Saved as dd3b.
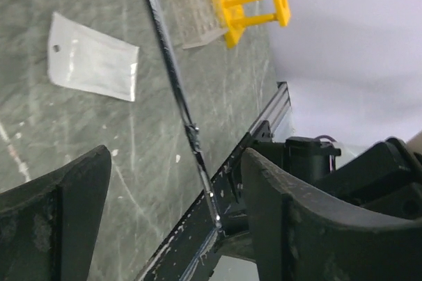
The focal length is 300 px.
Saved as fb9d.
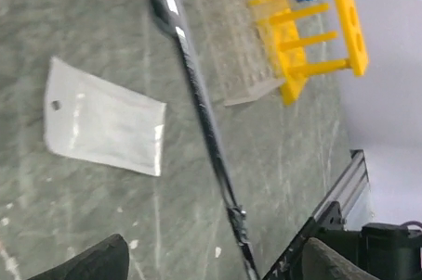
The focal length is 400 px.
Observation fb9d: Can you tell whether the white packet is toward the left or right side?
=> left
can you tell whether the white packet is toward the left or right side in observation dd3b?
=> left
